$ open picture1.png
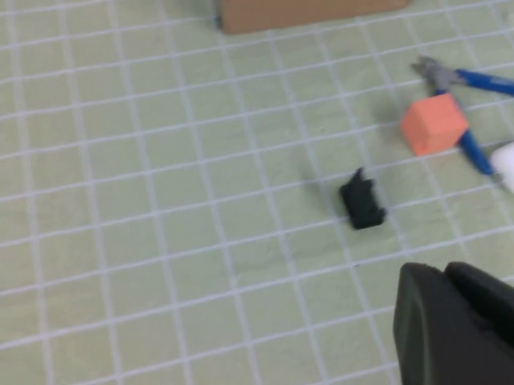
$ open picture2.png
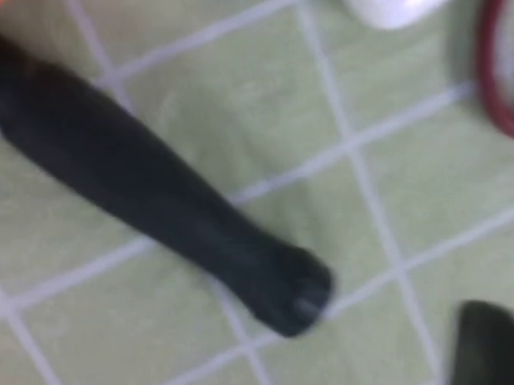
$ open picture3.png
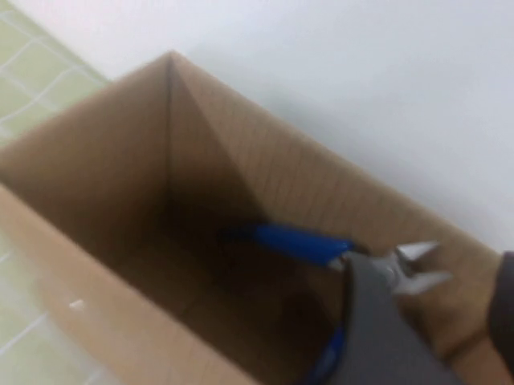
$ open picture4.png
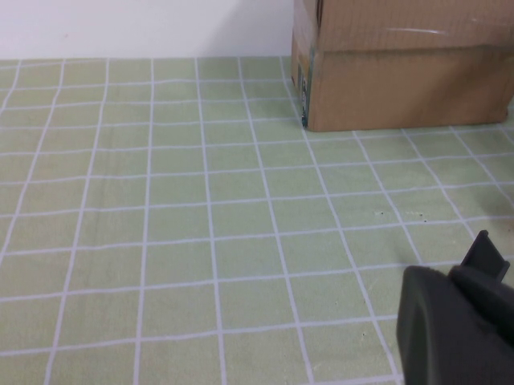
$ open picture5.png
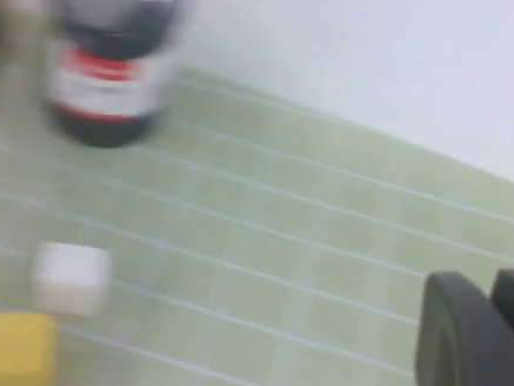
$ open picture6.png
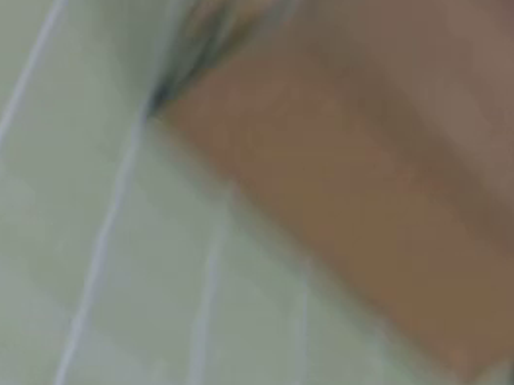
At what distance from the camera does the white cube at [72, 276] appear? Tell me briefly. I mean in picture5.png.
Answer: I'd say 38.2cm.
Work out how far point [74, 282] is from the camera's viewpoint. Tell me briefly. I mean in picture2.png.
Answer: Its depth is about 18.6cm.
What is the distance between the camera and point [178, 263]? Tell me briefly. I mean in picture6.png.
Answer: Point [178, 263] sits about 43.6cm away.
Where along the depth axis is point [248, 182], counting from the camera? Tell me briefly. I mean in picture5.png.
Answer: The depth is 51.1cm.
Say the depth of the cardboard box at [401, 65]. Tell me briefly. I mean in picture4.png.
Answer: It's about 42.6cm away.
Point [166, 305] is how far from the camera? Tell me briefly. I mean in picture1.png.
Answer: Depth: 38.1cm.
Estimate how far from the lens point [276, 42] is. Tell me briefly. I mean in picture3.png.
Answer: Point [276, 42] sits about 29.3cm away.
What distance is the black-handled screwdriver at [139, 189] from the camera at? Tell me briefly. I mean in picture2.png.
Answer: That's 16.7cm.
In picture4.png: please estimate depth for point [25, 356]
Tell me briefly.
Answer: The camera is 28.9cm from point [25, 356].
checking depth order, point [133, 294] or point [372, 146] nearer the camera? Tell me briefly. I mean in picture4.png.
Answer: The nearer one is point [133, 294].
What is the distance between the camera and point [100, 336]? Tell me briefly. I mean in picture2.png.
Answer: Looks like 19.1cm.
